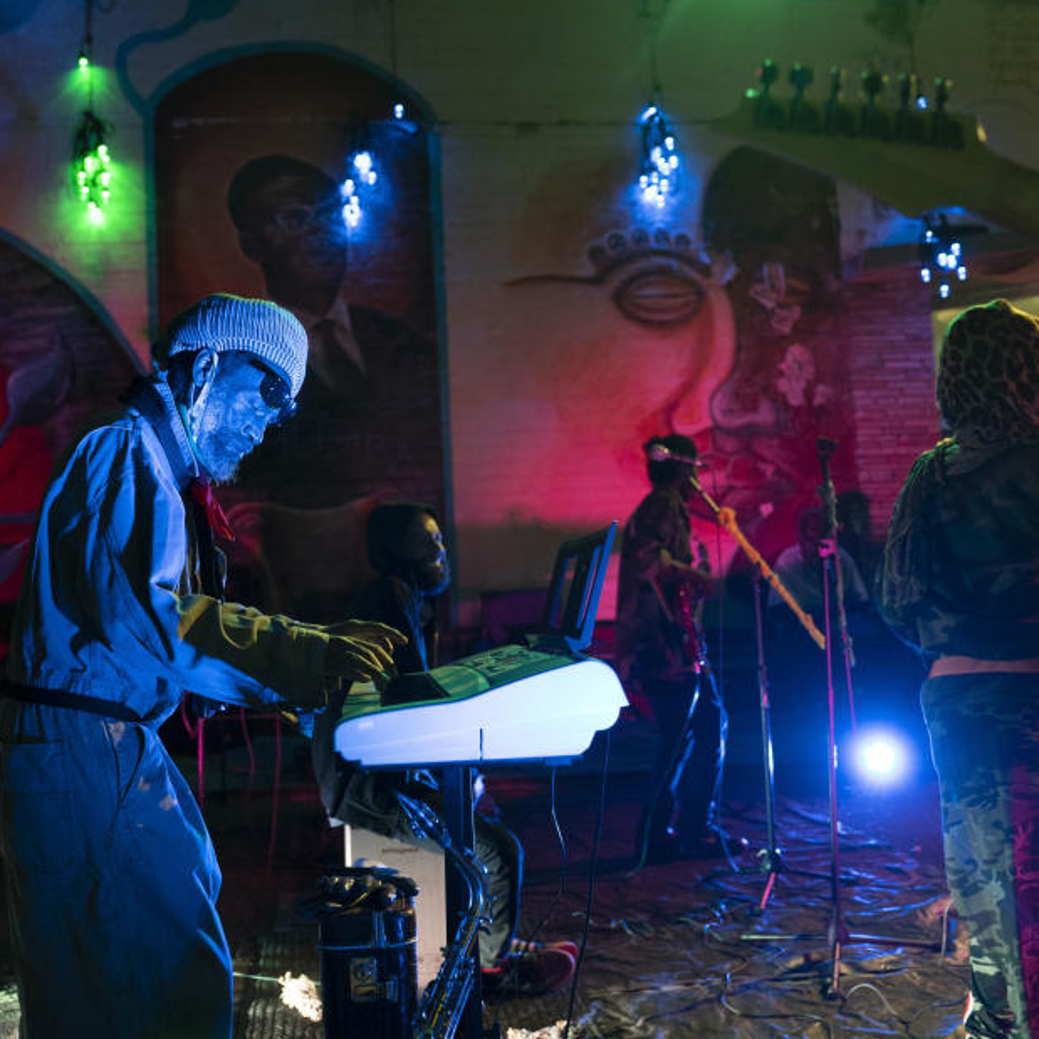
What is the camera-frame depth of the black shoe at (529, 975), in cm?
393.8
